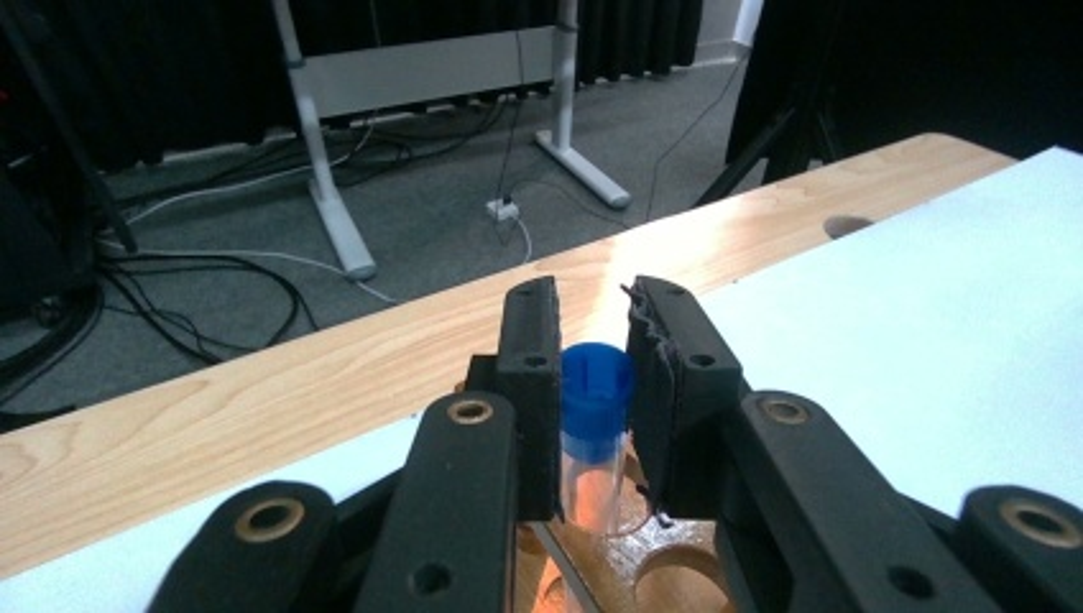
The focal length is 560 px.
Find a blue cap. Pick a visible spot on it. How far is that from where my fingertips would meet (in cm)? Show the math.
Where the fingertips would meet: at (590, 317), depth ≈ 11.2 cm
Blue cap: at (596, 363), depth ≈ 9.8 cm
Ahead = object depth - fingertip depth = 9.8 - 11.2 = -1.4 cm
Right of the fingertips ≈ 0.0 cm
Down from the fingertips ≈ 0.8 cm
Distance = √(ahead² + right² + down²) = √((-1.4)² + 0.0² + 0.8²) = 1.6 cm
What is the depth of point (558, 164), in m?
1.778
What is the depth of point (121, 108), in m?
1.550
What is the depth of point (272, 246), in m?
1.409
